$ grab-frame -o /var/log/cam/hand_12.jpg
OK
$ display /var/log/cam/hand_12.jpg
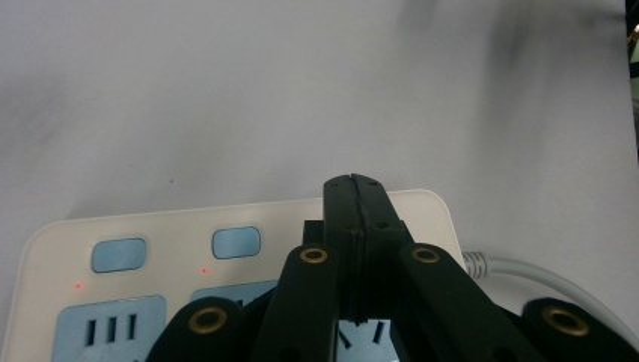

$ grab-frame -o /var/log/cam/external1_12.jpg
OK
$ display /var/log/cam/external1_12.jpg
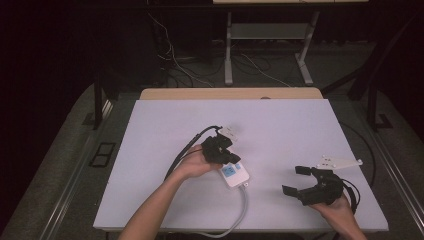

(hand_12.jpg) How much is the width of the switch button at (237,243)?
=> Maybe 1.1cm.
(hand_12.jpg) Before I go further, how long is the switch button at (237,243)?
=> 1.8cm.
